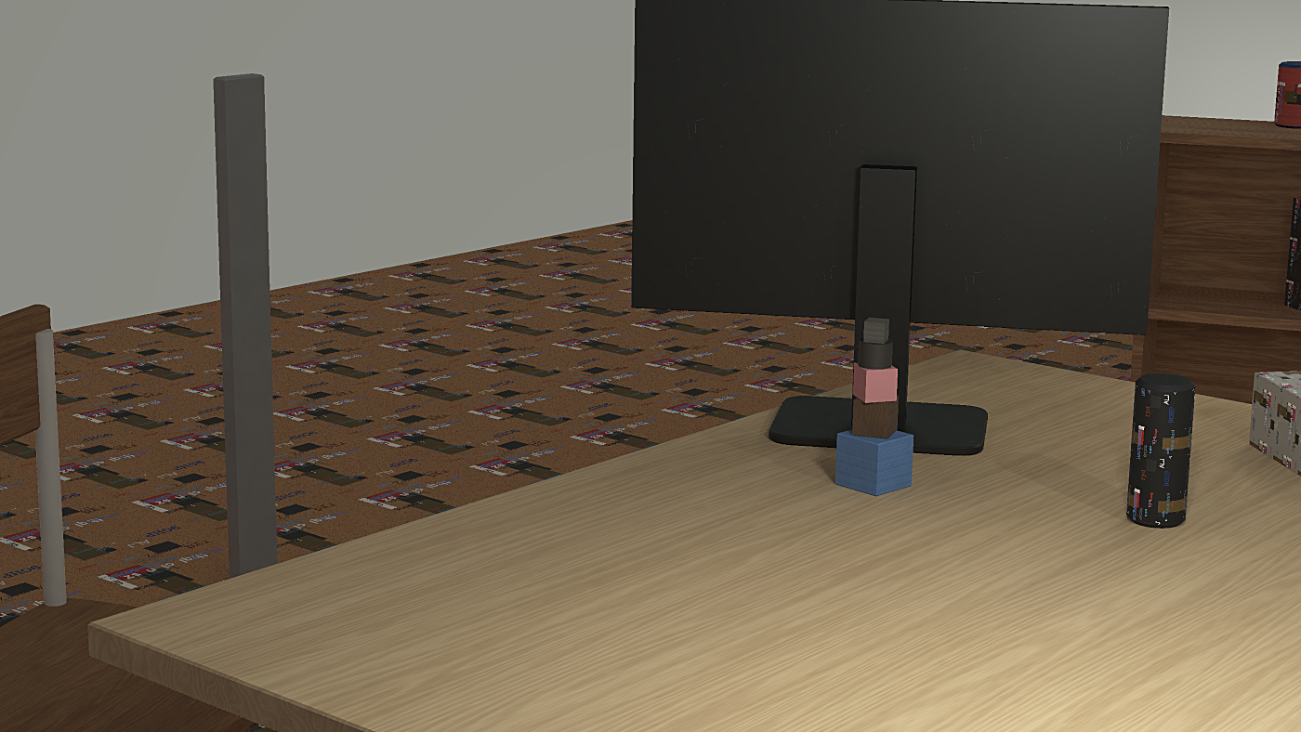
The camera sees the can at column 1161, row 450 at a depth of 2.01m.
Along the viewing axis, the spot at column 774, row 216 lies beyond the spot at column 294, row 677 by 0.66m.
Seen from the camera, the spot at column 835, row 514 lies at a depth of 2.06m.
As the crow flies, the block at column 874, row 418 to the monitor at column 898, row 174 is 0.28m.
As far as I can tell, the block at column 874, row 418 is 2.12m from the camera.
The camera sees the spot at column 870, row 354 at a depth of 2.10m.
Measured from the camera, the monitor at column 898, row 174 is 2.25m away.
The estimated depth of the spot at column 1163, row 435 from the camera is 2.01m.
